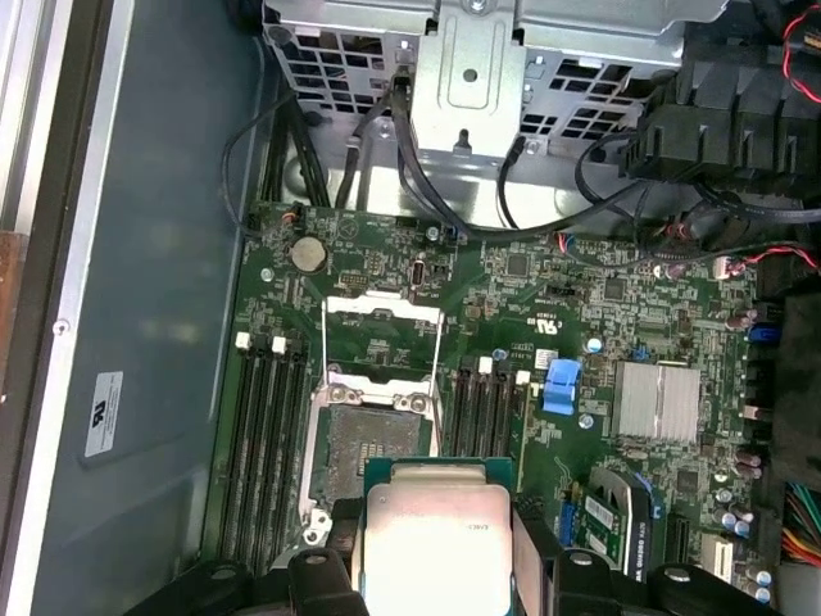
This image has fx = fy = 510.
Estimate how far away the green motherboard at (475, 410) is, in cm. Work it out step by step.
True size ≈ 30.0 cm
Opposite edges: (225, 382), (741, 441)
Apparent size = √((741 - 225)² + (441 - 382)²) = 519 px
Depth = focal length · true size / apparent size = 510 · 30.0 / 519 = 29.5 cm
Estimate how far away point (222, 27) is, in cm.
24.3
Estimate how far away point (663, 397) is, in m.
0.28
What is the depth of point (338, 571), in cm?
10.0
